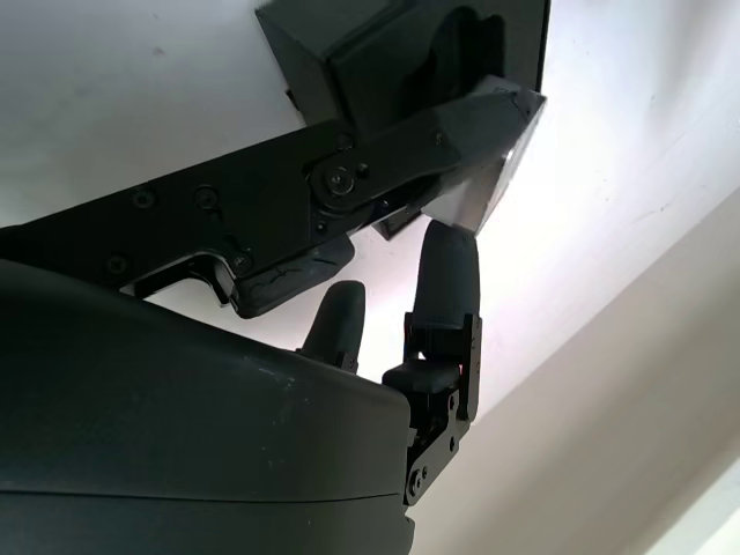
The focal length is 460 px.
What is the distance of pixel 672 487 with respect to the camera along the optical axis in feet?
2.201

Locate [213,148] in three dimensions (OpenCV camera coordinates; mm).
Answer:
(-59, -46, 160)

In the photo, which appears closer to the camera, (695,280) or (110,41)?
(110,41)

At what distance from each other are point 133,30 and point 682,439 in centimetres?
84.6

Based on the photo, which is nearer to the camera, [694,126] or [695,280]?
[694,126]

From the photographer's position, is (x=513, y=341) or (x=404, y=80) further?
(x=513, y=341)

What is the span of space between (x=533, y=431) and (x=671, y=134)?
466 millimetres

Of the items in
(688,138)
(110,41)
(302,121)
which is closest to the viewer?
(110,41)

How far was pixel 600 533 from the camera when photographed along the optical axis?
0.662 meters

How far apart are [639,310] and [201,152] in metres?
0.739

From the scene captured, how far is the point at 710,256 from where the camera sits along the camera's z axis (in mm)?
758

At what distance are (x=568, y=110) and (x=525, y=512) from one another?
0.626m

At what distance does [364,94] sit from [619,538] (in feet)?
2.511

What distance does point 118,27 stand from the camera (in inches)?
4.86

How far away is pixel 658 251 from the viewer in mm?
610

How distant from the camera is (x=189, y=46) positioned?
0.136 m

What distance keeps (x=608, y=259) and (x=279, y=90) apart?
45.8 cm

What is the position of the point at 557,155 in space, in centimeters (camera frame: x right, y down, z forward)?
(11.7, -8.1, 29.8)

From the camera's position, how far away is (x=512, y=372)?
0.580 metres

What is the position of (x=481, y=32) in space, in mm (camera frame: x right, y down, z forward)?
(32, -79, 144)

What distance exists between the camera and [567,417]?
70.5 cm

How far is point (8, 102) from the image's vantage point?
0.120 meters

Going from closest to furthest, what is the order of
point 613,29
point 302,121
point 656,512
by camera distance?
point 302,121, point 613,29, point 656,512
